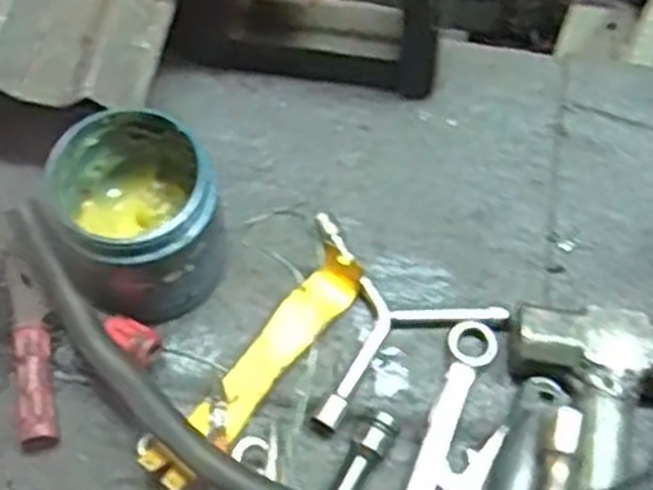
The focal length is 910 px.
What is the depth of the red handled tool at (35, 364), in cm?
53.7
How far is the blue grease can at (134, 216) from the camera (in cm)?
52.9
